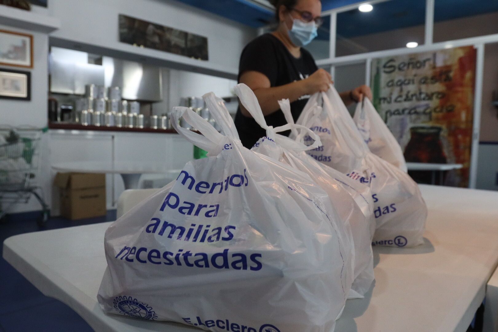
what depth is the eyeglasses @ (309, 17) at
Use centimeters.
172.3

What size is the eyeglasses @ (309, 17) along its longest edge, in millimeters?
130

